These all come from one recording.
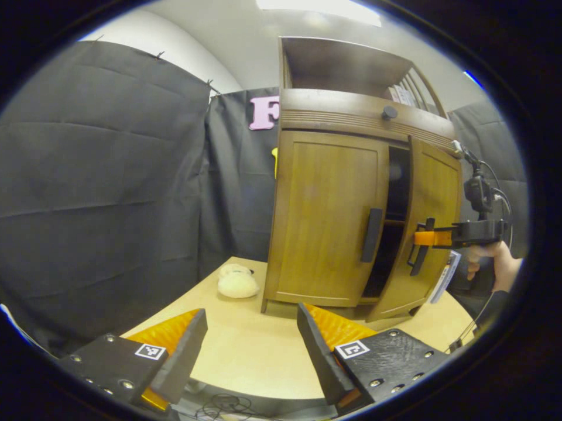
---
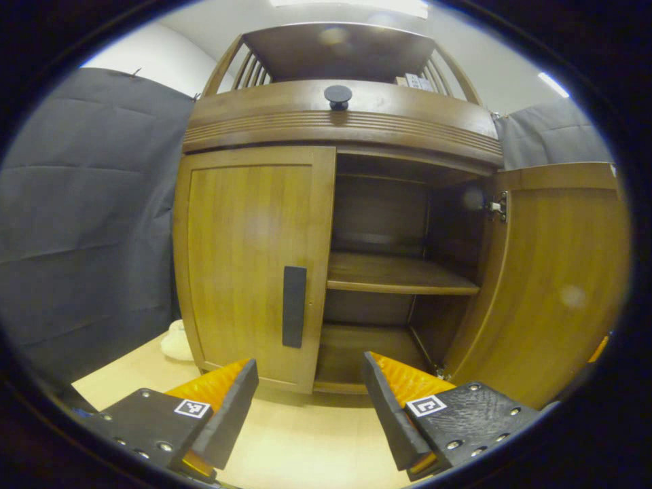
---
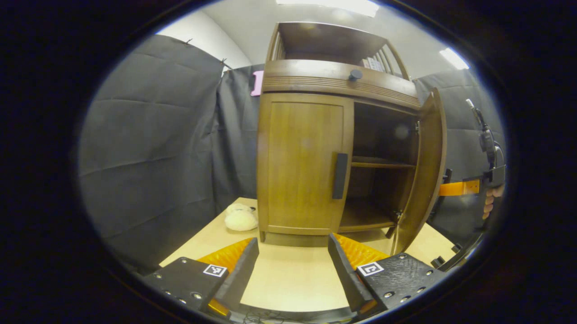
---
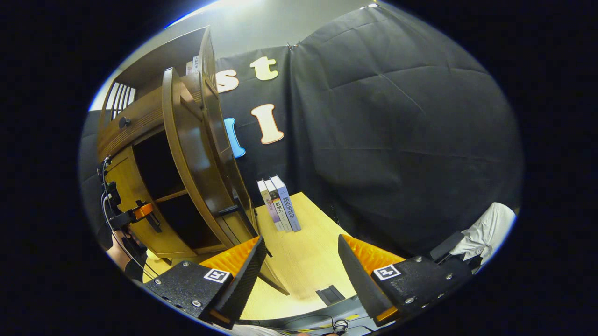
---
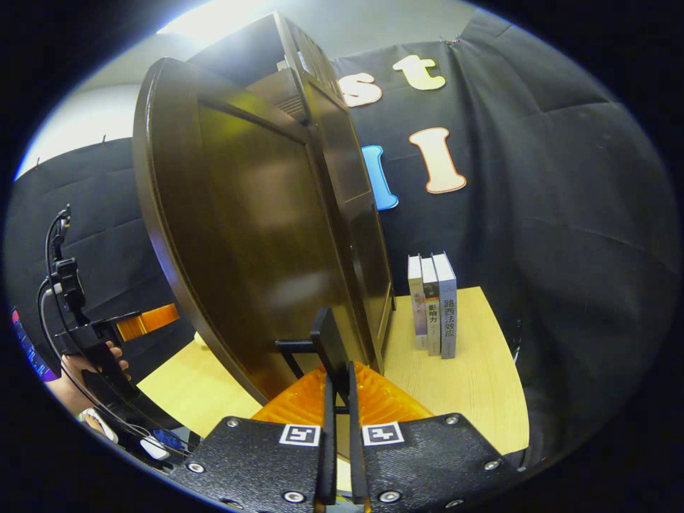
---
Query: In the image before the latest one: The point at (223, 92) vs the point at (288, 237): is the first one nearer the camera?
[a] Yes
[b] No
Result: b
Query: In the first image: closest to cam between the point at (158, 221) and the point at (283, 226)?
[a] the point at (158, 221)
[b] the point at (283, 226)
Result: b
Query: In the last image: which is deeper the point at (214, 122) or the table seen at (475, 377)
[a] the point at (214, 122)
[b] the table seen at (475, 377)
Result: b
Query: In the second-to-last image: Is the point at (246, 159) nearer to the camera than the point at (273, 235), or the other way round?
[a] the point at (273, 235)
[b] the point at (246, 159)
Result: a
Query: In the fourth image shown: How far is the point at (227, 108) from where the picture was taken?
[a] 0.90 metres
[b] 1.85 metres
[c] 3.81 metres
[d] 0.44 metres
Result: a
